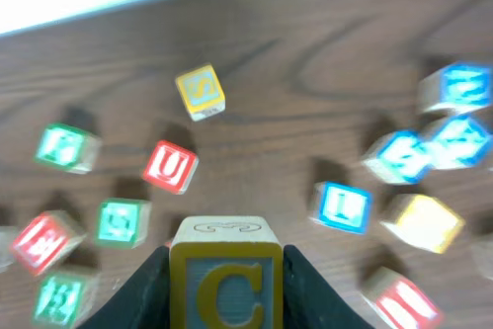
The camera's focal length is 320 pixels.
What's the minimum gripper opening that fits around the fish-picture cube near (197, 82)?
29 mm.
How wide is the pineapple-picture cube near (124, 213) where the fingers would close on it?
35 mm.
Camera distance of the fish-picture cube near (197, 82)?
246 mm.
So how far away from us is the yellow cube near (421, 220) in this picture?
228 mm.
